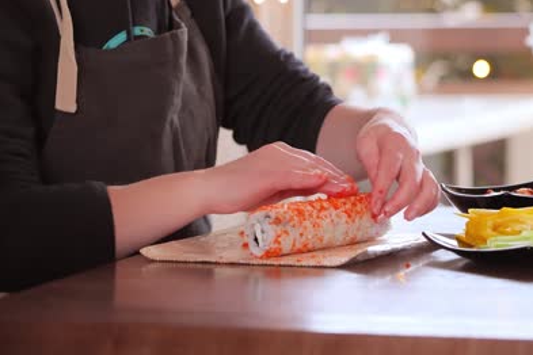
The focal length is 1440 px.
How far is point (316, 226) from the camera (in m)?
1.53
